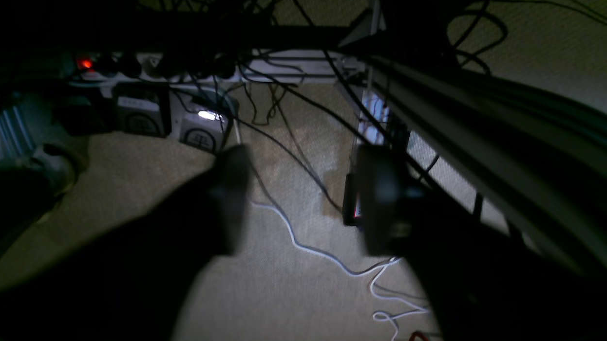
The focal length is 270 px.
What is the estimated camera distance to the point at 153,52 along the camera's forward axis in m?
0.428

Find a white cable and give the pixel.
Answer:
(321, 255)

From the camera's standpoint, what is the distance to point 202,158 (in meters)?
0.609

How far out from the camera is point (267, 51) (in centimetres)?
42.2

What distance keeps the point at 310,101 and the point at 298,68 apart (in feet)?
0.476

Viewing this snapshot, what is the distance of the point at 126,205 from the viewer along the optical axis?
685 millimetres

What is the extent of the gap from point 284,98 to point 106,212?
22.11 inches

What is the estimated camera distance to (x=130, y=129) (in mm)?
547

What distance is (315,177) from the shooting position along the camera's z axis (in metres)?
0.667

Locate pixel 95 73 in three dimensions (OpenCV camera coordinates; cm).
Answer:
(-34.3, -16.1, 44.2)

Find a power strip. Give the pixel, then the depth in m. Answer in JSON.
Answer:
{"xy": [151, 66], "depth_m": 0.436}

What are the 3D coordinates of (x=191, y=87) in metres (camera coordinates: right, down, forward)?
(-0.221, -0.164, 0.528)

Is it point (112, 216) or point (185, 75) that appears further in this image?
point (112, 216)

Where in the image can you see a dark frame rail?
(478, 128)

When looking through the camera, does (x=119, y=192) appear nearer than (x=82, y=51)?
No

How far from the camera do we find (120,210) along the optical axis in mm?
694

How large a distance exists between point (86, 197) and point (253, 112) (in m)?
0.489

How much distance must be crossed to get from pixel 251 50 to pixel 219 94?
6.06 inches

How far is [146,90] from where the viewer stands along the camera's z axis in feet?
1.660
